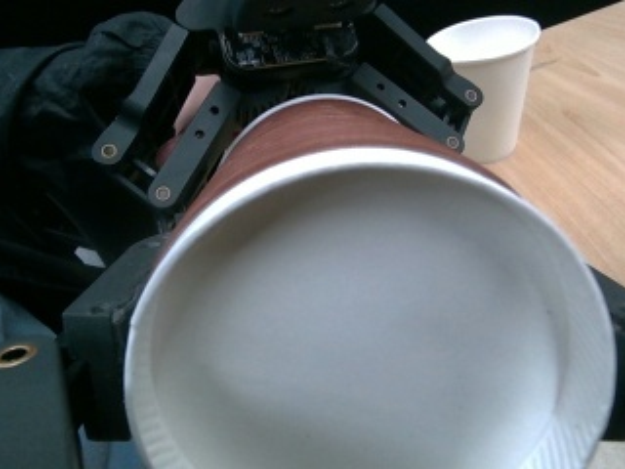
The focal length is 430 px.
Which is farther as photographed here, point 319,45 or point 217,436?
point 319,45

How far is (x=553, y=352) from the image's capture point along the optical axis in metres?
0.067

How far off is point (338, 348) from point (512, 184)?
0.958ft

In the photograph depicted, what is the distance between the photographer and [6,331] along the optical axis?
23.5 centimetres

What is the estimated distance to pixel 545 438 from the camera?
0.230 ft

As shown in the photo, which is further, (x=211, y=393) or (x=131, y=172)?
(x=131, y=172)

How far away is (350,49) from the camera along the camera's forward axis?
149mm

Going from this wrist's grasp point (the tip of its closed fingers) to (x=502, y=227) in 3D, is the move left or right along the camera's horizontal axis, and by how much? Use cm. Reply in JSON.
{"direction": "right", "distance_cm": 2.0}

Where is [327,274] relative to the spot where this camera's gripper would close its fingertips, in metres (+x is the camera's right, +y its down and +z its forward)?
(-0.004, -0.003, -0.050)

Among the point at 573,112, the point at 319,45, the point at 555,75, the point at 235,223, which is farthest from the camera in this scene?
the point at 555,75

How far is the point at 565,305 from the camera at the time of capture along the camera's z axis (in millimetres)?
64

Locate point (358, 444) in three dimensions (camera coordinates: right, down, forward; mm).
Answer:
(8, 35, 70)

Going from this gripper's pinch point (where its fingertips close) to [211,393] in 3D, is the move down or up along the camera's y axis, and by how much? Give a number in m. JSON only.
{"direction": "down", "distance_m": 0.017}

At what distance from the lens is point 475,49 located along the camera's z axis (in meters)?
0.336

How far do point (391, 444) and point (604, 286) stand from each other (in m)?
0.048

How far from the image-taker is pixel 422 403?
0.069 meters

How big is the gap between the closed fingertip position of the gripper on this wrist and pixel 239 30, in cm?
8.7

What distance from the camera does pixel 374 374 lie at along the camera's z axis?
67mm

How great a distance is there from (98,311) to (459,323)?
2.30 inches

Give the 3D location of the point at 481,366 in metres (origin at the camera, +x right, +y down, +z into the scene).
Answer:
(0.027, 0.021, 0.067)

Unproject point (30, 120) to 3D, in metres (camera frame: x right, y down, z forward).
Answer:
(-0.176, -0.071, 0.258)

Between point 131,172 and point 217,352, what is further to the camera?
point 131,172

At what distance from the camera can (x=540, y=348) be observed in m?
0.067

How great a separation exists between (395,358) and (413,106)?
0.119 m

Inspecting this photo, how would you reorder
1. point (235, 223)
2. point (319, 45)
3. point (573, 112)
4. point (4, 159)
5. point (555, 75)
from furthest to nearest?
point (555, 75)
point (573, 112)
point (4, 159)
point (319, 45)
point (235, 223)

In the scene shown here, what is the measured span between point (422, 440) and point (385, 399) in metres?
0.010

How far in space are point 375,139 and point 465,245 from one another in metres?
0.020
